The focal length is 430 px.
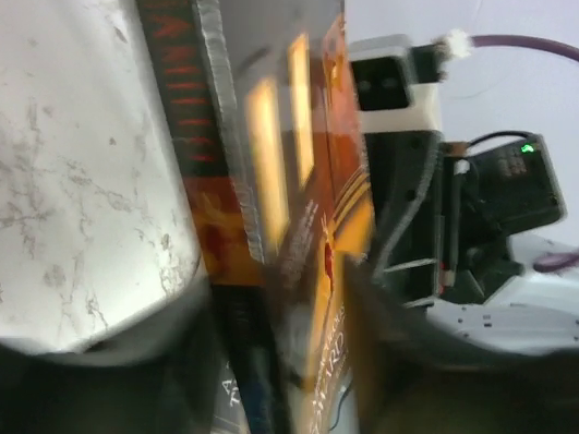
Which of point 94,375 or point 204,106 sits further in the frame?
point 204,106

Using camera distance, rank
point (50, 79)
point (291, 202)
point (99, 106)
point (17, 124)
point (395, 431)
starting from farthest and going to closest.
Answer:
point (99, 106) → point (50, 79) → point (17, 124) → point (291, 202) → point (395, 431)

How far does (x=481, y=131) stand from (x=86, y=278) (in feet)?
1.96

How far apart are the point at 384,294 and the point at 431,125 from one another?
0.613 ft

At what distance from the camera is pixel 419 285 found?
0.825ft

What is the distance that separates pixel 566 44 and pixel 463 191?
1.288 feet

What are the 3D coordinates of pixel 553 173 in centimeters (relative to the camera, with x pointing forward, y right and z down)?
(29.3, 18.3, -3.0)

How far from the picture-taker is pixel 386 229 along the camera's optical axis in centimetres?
22.9

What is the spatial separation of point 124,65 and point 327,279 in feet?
0.79

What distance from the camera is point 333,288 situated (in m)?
0.15

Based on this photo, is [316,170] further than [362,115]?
No

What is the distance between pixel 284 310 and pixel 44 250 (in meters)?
0.18

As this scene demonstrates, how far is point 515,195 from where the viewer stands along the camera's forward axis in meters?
0.30

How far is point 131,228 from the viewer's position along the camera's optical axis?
28.9 cm

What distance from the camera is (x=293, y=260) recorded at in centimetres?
11.3

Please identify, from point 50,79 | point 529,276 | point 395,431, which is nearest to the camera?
point 395,431

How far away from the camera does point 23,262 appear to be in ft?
0.71

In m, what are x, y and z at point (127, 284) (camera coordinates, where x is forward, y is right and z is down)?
(0.280, -0.106, 0.044)

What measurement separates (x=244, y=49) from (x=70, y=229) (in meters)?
0.20

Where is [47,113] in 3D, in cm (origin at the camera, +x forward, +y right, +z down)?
(23.8, -13.6, -5.8)

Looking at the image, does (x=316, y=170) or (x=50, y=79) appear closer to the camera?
(x=316, y=170)

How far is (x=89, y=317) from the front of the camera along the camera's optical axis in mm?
250

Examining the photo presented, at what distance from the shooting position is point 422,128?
263mm
